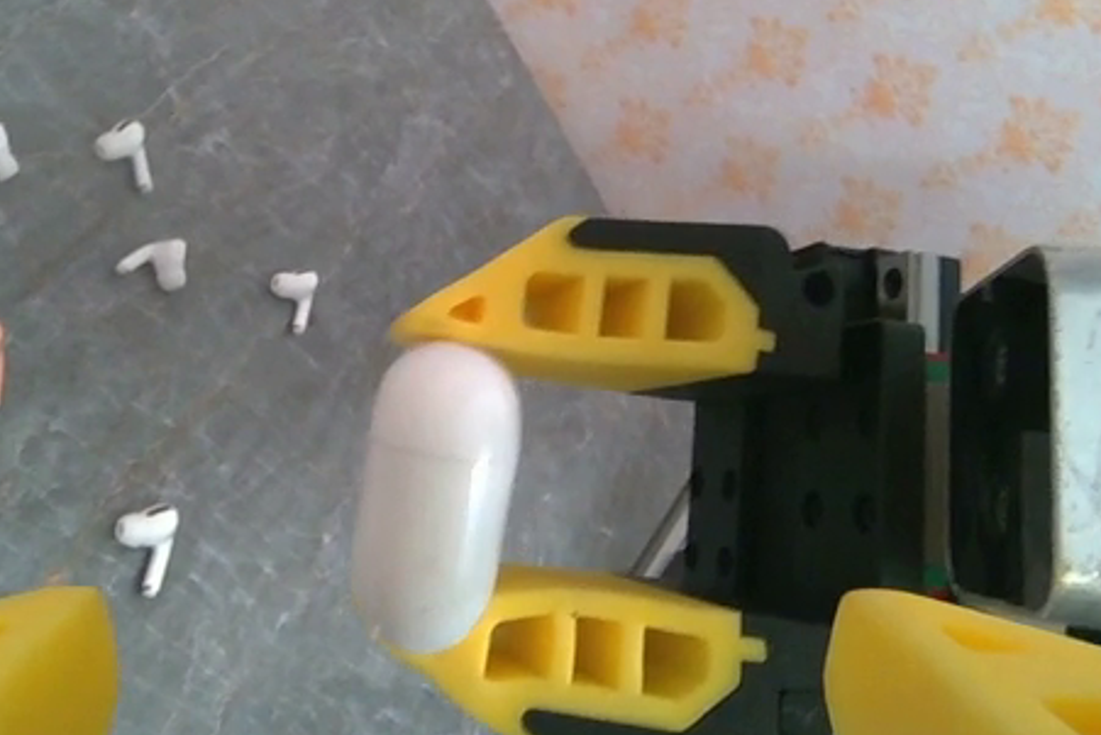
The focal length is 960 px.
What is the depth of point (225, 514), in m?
0.40
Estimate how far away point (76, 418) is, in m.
0.37
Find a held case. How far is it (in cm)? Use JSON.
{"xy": [440, 496], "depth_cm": 12.9}
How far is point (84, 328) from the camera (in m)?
0.39
